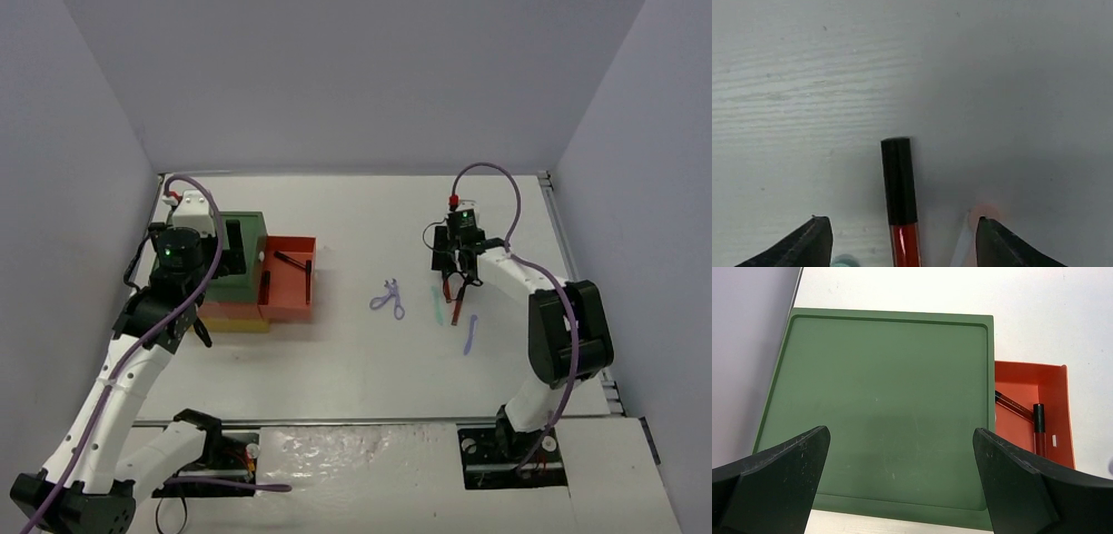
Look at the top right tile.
1. Could you tell me how long the black cap at (899, 181) is in the real world, in cm? No need to be exact.
About 4 cm.
